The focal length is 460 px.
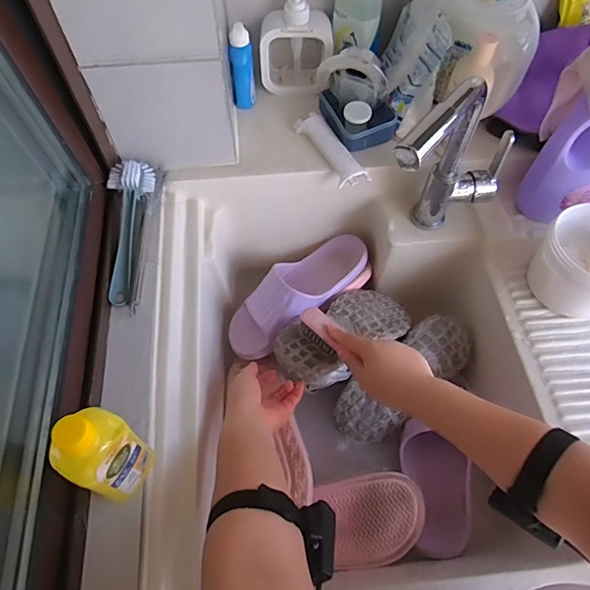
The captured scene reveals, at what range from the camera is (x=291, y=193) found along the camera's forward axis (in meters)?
0.695

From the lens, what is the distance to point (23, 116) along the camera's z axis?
1.536 ft

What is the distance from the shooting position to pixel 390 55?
682 mm

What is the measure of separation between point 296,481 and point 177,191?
0.441m

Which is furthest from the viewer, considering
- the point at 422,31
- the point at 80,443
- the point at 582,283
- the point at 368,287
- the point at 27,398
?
the point at 368,287

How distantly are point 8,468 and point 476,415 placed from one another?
0.445 m

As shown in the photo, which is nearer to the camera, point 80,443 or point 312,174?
point 80,443

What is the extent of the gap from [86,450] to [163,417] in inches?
6.64

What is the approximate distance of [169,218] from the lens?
25.00 inches

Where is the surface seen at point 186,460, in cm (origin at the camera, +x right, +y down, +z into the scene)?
(-12.1, 18.4, 50.7)

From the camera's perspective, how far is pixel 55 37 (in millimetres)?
463

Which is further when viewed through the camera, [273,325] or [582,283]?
[273,325]

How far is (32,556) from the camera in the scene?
38.9 cm

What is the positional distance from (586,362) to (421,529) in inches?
12.03

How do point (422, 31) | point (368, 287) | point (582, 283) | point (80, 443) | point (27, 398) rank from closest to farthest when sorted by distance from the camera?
1. point (80, 443)
2. point (27, 398)
3. point (582, 283)
4. point (422, 31)
5. point (368, 287)

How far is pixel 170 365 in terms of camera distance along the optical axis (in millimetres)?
549

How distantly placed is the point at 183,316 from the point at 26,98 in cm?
28.7

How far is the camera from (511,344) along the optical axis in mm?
616

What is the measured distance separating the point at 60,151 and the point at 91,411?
0.311m

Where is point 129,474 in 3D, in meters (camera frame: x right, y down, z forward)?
(-0.153, 0.166, 0.422)

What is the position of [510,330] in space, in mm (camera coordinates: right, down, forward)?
(291, 48, 614)

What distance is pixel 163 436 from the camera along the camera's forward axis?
1.657ft

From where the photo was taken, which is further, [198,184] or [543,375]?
[198,184]
